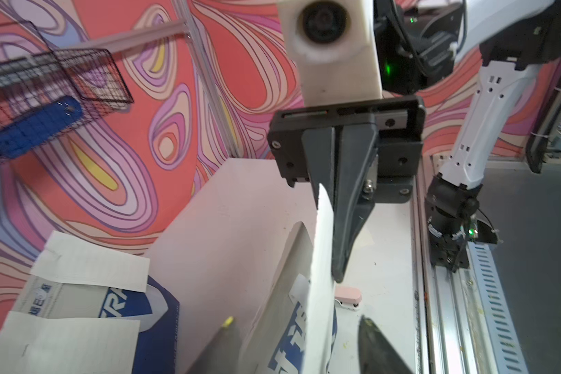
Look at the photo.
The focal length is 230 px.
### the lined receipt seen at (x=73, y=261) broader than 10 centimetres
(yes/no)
No.

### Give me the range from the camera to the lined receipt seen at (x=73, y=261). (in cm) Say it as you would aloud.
Thirty-four centimetres.

